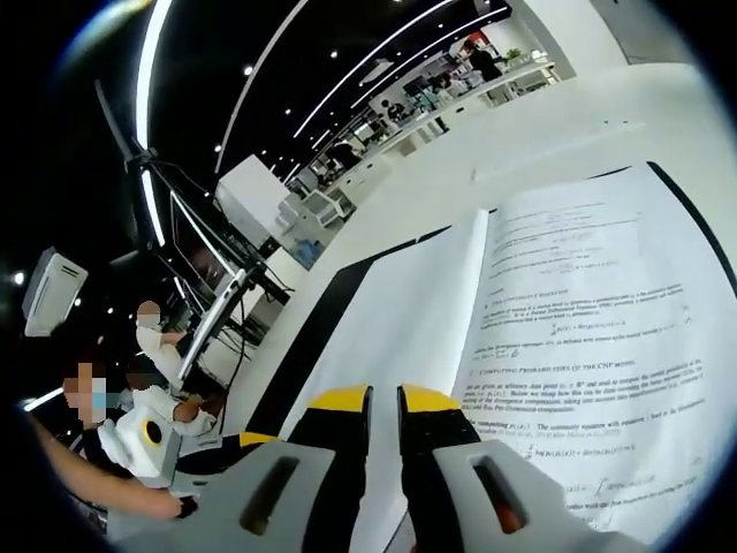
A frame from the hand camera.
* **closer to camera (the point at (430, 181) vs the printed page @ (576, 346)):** The printed page @ (576, 346)
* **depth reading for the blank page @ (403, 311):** 22 cm
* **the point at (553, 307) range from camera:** 11 cm
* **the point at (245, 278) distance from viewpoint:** 47 cm
